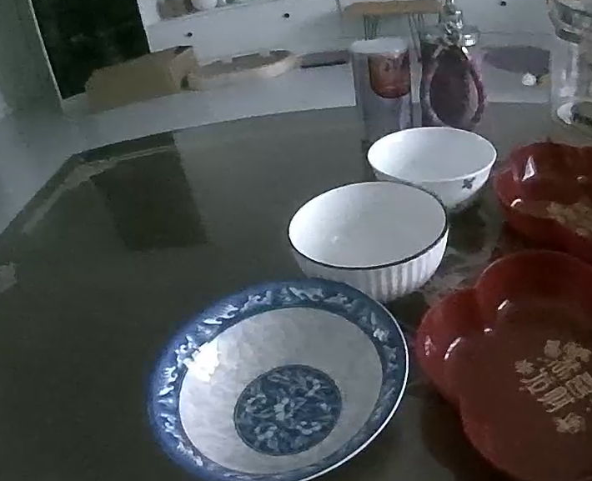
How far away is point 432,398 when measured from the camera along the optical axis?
29.8 cm

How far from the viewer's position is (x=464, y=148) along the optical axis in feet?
1.529

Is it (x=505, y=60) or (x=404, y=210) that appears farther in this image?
(x=505, y=60)

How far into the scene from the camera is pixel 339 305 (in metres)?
0.325

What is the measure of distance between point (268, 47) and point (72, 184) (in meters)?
2.438

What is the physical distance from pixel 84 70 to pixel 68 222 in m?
3.069

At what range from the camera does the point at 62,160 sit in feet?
8.273

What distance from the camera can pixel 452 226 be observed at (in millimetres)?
443

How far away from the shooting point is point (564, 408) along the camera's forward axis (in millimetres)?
264

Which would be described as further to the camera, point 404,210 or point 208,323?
point 404,210

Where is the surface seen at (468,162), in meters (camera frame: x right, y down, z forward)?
(0.156, -0.077, 0.459)

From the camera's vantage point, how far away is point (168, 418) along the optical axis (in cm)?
27.6

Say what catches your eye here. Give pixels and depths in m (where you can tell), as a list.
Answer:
- blue-patterned bowl (281, 381): 0.326 m
- purple decanter (453, 75): 0.514 m
- white ribbed bowl (368, 238): 0.397 m
- white flowered bowl (432, 167)
- can (382, 83): 0.539 m

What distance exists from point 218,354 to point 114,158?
0.525 meters

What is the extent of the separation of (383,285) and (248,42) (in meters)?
2.888

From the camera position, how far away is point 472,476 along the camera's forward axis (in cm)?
24.9

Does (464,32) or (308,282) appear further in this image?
(464,32)

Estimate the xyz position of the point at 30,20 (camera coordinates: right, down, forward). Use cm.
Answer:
(-196.4, -169.4, 315.3)
